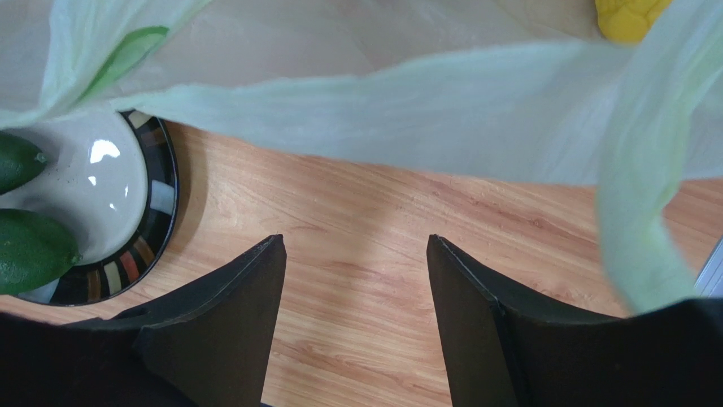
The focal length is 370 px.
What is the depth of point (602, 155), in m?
0.291
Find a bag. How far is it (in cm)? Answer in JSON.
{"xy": [475, 88], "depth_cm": 29.0}
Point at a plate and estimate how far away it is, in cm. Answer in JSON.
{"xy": [104, 188], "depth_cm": 30.8}
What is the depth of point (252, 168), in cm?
30.8
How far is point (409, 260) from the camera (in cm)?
31.9
